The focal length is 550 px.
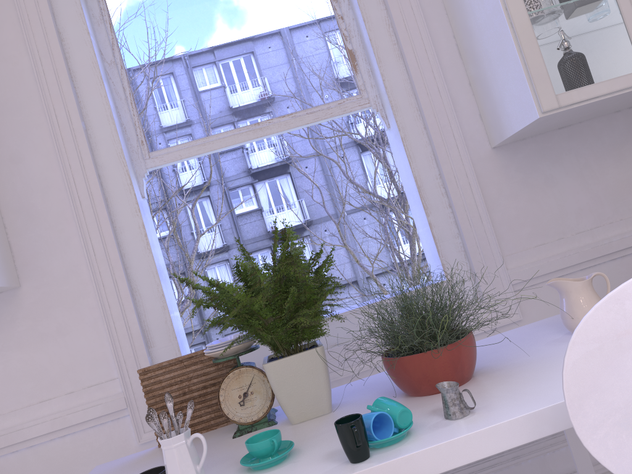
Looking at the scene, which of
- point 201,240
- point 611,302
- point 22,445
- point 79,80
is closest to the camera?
point 611,302

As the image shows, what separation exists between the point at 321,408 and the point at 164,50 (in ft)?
5.08

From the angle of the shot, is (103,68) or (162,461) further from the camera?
(103,68)

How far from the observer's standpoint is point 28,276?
1.94 metres

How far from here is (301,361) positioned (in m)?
1.39

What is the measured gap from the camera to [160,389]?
1.64 metres

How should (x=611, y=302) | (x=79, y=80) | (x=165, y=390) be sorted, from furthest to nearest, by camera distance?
(x=79, y=80), (x=165, y=390), (x=611, y=302)

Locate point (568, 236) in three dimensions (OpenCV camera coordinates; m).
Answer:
(0.96, 0.00, 2.09)

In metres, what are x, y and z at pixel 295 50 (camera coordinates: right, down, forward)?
(-0.08, -0.76, 2.23)

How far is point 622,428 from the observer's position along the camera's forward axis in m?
0.82

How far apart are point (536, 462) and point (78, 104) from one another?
2.13 m

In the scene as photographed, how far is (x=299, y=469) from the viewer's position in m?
1.07

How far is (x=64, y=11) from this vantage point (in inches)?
81.2

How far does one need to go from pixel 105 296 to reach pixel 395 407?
125 cm

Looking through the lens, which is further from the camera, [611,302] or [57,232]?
[57,232]

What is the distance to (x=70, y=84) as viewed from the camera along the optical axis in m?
2.01

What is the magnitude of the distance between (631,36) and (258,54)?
133cm

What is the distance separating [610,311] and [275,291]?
2.57 ft

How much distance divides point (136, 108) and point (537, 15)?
1.49 metres

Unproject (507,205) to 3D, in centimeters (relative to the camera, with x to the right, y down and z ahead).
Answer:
(73, -12, 208)

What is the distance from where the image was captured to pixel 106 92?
2.05 metres

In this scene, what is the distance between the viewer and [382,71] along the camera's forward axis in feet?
6.98
